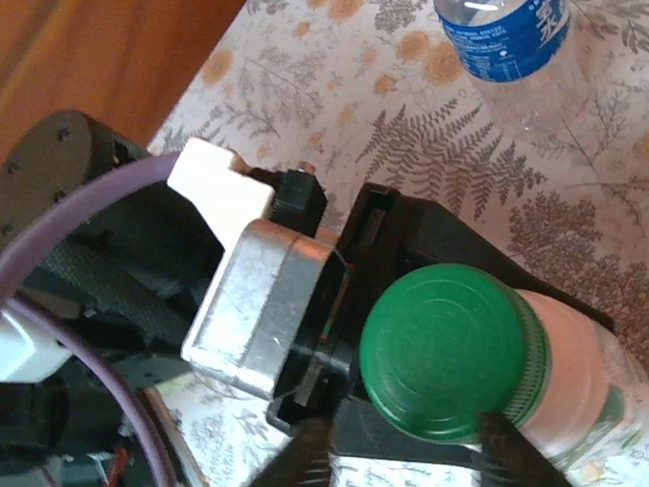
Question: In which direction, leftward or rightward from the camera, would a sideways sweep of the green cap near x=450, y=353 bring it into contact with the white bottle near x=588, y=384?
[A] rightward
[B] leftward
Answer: A

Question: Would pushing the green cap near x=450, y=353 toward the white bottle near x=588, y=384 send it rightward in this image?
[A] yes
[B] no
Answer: A

